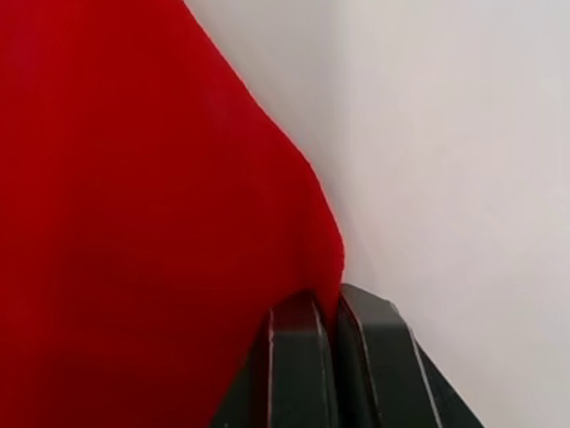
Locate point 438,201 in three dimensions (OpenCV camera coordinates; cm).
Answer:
(2.6, -0.2, 10.1)

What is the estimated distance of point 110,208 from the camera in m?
0.097

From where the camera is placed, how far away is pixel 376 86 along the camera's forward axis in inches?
4.04

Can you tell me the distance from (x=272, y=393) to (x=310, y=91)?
59 mm

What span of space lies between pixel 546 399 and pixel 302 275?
0.048 meters

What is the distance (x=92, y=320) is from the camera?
9.5 cm

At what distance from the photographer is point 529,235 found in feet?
0.324

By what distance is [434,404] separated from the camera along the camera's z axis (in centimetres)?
6.3

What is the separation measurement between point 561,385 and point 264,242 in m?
0.056

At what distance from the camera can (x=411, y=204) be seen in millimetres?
101

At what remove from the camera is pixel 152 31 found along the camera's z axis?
3.99 inches

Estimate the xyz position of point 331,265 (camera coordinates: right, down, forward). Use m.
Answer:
(0.007, 0.008, 0.088)

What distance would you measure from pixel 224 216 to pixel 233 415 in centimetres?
3.7

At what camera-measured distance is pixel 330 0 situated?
10.4 cm

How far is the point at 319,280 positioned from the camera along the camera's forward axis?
0.290ft

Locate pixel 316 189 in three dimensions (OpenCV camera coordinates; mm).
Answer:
(5, -4, 95)

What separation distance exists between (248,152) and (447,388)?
0.049 meters

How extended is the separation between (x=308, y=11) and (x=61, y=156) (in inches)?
1.95
